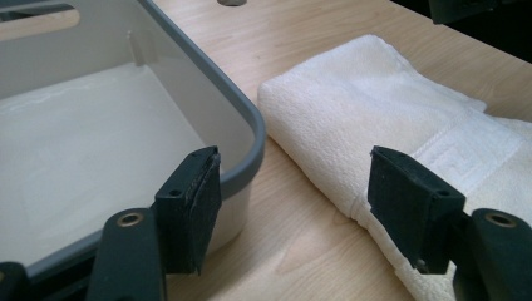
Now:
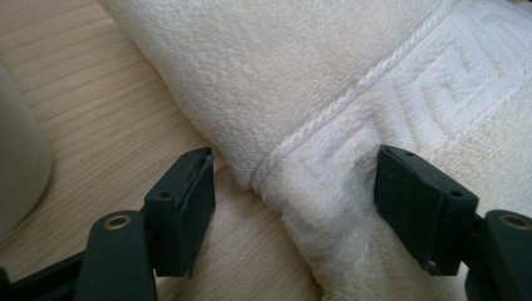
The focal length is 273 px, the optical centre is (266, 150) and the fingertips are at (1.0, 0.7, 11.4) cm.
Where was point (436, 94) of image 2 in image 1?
[447, 170]
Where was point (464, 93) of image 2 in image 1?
[465, 170]
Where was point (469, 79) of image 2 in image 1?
[466, 163]
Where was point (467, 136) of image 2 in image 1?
[471, 193]
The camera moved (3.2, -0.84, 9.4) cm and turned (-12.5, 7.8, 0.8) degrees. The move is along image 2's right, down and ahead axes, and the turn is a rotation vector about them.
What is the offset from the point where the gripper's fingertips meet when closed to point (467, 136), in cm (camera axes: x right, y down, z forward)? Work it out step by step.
In image 1: (471, 193)
Lens distortion: small
Corrected for the turn = (471, 193) rotated by (12.5, -7.8, -0.8) degrees = (417, 130)
Shift in x = 417 − 467 = -50 px
Pixels from centre = 417 − 266 = 151 px
Depth = (focal length × move right − pixels from centre × move ahead) / shift = (273 × 3.2 − 151 × 9.4) / (-50) = (873.6 − 1419.4) / (-50) = -545.8 / (-50) = 10.9 cm
Right of the camera = (x − centre x) × depth / focal length = (467 − 266) × 10.9 / 273 = 8.0 cm
Down from the camera = (y − centre y) × depth / focal length = (136 − 150) × 10.9 / 273 = -0.6 cm
From the fingertips = (right, down, depth) − fingertips = (8.0, -0.6, 10.9) − (1.0, 0.7, 11.4) = (7.0, -1.3, -0.5) cm
Between the fingers? no
